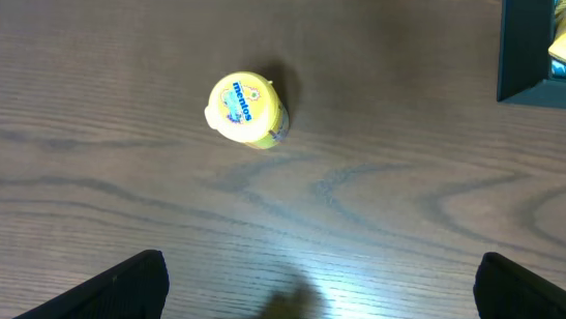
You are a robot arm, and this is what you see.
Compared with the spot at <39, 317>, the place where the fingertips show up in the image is higher.
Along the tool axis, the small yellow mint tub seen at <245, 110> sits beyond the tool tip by 0.178 meters.
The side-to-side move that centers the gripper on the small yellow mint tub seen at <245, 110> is 0.056 meters to the left.
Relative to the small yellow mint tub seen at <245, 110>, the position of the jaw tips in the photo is lower.
